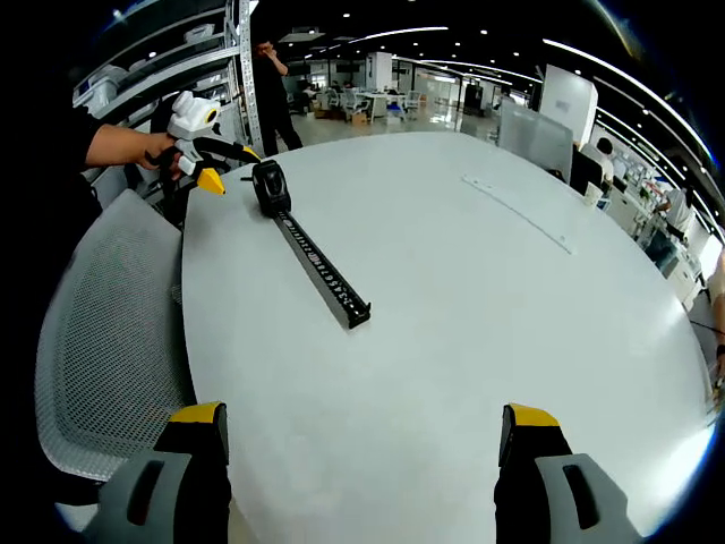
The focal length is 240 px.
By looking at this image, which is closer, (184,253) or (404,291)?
(404,291)

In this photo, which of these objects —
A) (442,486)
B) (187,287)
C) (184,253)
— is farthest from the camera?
(184,253)

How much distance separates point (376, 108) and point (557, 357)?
15.101 feet

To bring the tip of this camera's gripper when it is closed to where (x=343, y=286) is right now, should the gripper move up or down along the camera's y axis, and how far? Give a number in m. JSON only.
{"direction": "up", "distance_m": 0.064}

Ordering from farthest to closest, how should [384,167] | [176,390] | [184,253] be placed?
[384,167], [184,253], [176,390]

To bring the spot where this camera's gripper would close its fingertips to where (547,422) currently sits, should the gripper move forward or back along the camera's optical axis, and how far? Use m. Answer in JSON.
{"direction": "back", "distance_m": 0.056}

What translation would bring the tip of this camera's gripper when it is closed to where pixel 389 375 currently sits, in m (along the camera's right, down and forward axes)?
(0.015, 0.012, 0.067)

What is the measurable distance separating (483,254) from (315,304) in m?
0.220

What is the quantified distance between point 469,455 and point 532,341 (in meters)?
0.136

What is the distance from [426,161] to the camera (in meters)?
0.492

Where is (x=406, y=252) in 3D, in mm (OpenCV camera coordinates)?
(49, -44, 287)

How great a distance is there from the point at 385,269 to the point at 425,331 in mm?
86

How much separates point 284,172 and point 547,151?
1165mm

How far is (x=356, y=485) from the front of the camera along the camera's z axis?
13.4 centimetres

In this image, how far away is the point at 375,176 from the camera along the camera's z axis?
0.426 m

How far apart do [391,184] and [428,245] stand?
6.92 inches

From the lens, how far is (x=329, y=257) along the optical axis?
28.0cm

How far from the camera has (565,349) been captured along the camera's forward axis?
0.641ft

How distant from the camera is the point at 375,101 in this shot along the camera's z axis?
3.275 metres

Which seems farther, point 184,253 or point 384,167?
point 384,167

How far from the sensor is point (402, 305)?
23.8cm

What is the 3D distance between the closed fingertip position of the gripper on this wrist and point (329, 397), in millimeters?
70

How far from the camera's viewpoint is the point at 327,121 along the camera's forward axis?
362.4 centimetres

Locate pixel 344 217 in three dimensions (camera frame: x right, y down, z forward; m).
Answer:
(-0.030, -0.103, 0.335)

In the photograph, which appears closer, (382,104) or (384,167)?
(384,167)

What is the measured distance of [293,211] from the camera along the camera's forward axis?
0.348 m

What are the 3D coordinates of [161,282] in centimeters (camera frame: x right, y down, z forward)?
(-30.8, -0.8, 26.4)
